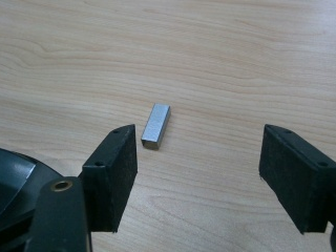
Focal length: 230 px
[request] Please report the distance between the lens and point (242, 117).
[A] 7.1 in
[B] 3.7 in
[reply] A
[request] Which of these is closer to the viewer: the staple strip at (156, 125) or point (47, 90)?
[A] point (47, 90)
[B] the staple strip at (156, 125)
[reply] B
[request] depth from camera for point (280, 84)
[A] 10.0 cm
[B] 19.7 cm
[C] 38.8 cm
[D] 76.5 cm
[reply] B
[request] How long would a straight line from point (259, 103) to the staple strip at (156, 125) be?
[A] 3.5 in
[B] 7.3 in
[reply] A
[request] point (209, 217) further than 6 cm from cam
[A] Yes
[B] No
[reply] A
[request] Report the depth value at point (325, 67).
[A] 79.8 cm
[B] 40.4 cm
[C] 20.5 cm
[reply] C
